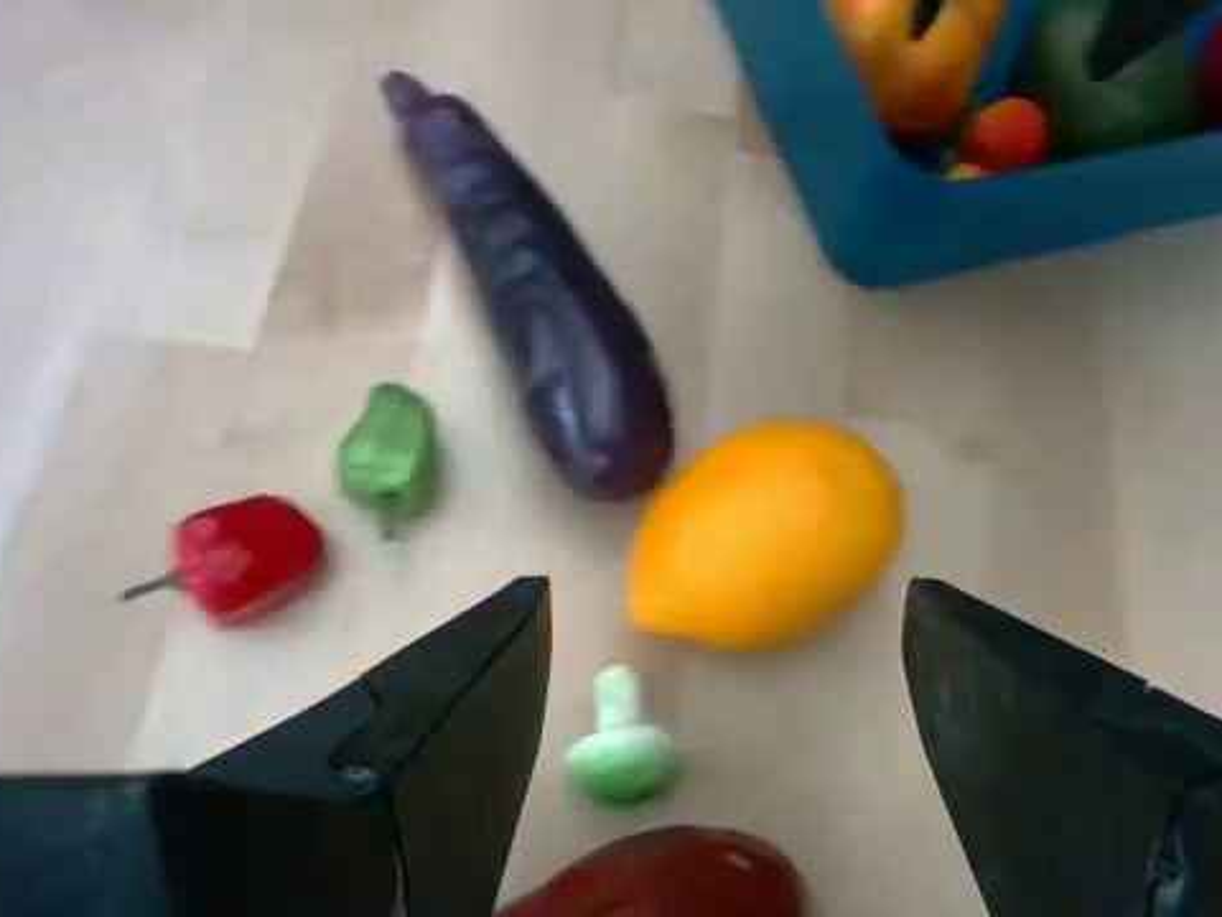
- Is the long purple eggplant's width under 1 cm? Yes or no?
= No
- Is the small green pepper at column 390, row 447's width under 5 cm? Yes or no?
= Yes
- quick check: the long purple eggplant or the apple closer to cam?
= apple
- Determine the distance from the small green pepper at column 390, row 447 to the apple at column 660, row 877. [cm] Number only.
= 12.9
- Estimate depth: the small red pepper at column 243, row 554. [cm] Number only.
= 20.9
